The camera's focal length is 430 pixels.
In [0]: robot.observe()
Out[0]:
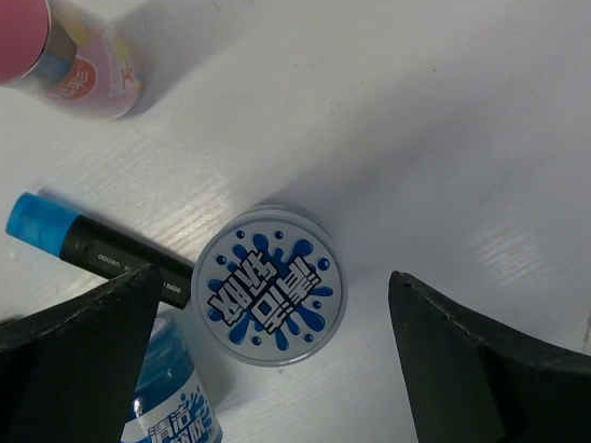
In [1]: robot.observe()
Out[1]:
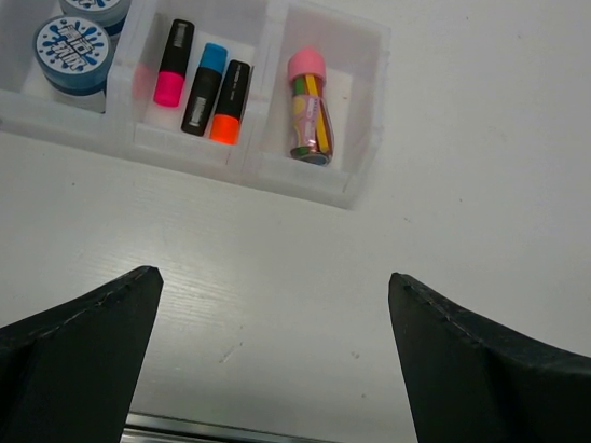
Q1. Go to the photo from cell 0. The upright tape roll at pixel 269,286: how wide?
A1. I'd estimate 6.2 cm.

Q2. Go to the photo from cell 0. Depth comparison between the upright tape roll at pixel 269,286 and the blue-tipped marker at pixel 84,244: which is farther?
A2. The blue-tipped marker is further away.

